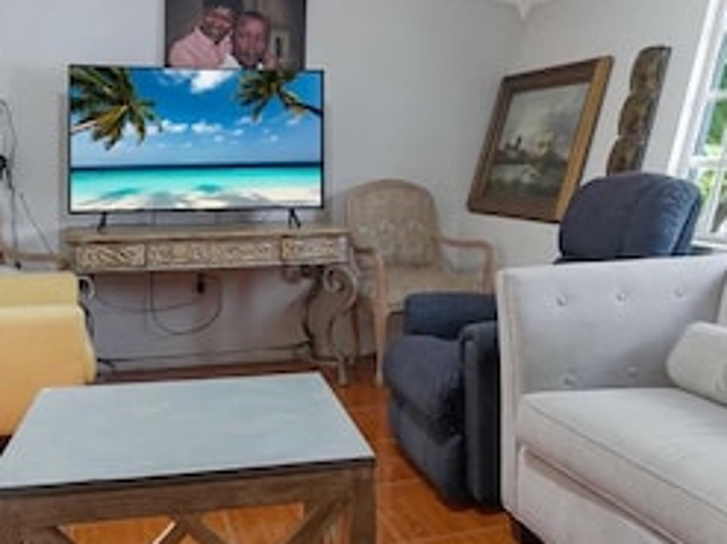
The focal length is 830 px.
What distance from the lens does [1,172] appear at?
13.5 feet

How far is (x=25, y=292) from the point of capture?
348 cm

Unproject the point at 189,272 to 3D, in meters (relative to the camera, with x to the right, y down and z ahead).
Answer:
(-0.88, -0.03, 4.41)

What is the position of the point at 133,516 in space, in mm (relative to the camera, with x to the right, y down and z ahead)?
(-371, 387, 1476)

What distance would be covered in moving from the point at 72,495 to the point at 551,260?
9.63ft

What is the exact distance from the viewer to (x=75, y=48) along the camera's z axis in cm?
421

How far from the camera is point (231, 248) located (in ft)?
13.3

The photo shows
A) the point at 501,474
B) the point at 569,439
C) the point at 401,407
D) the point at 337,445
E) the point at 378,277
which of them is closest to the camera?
the point at 337,445

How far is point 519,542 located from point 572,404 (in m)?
0.51

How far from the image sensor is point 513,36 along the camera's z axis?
191 inches

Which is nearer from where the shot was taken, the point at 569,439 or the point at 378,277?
the point at 569,439

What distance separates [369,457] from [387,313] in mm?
2499

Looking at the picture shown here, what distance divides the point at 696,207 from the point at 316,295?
92.0 inches

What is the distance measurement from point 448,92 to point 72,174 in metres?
2.12

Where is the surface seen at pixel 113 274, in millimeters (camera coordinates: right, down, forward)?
(-1242, -17, 4318)

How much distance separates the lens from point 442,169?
4869 mm

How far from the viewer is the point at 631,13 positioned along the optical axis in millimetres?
3764

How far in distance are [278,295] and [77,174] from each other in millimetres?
1224

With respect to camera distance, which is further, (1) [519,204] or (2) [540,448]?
(1) [519,204]

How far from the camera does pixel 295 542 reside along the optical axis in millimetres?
1569

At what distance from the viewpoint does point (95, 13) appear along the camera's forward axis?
421cm

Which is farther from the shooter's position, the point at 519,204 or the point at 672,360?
the point at 519,204

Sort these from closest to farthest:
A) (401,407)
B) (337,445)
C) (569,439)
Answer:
(337,445) < (569,439) < (401,407)
